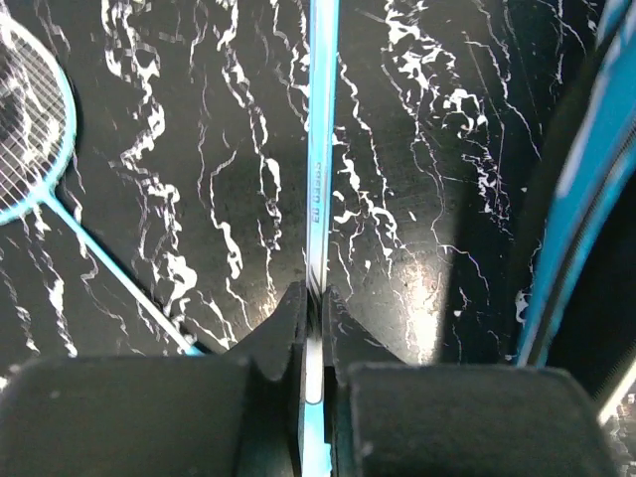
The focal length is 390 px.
1. Guess how far the surface at <25, 21> is from the lens. Give it in centimetres.
38.5
2. What's the depth to the surface at <470, 185>? Give it in centimetres.
34.9
3. Tell me how far into the scene the surface at <535, 275> sits, measured from the camera. Give it in centimetres.
34.0
4. For this image, determine the depth of the surface at <379, 234>. Give it in centimetres.
35.2
5. Say the depth of the surface at <501, 226>. Give it in centimetres.
34.5
6. what is distance of the surface at <383, 253> to the camera
Give it in centimetres.
35.1
7. what's the real distance the surface at <191, 346> to the surface at <501, 226>
Give it in centimetres.
30.3
